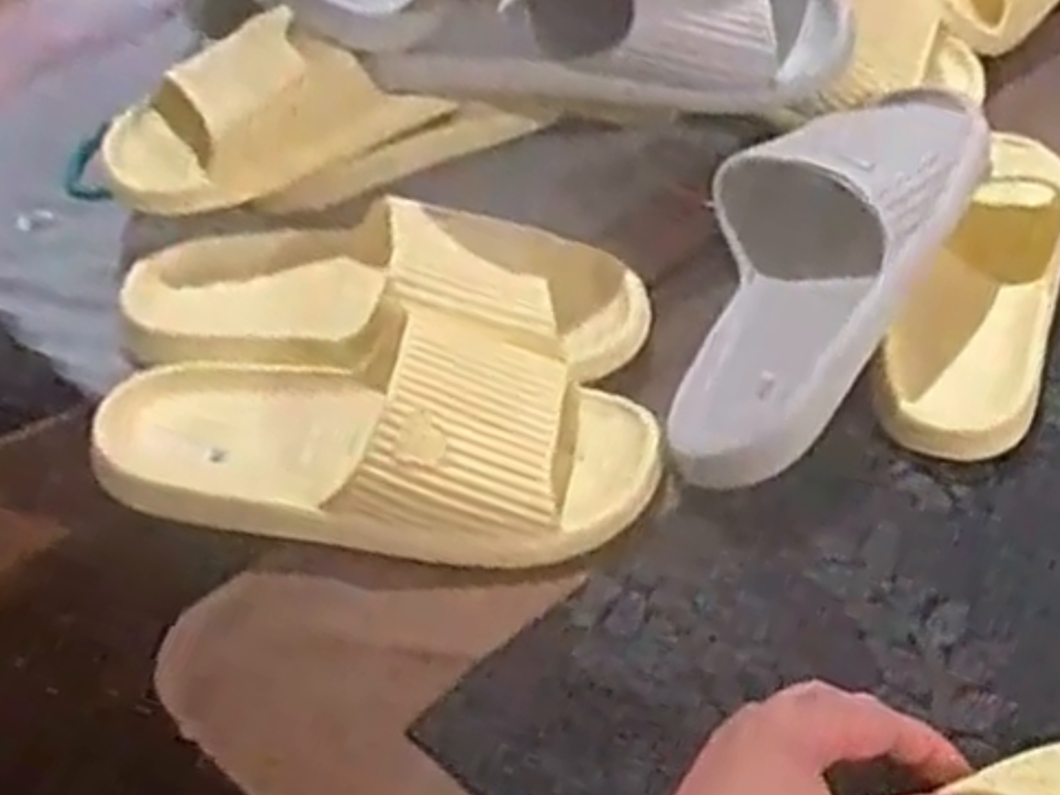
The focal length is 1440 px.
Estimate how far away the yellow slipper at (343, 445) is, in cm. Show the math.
Opposite edges: (116, 383), (663, 481)
Physical size parallel to the image plane ~ 25.5 cm
Size in pixels = sqrt((663 - 116)**2 + (481 - 383)**2) = 556 px
Distance from the camera = focal length * physical size / size in pixels = 1440 * 25.5 / 556 = 66.0 cm
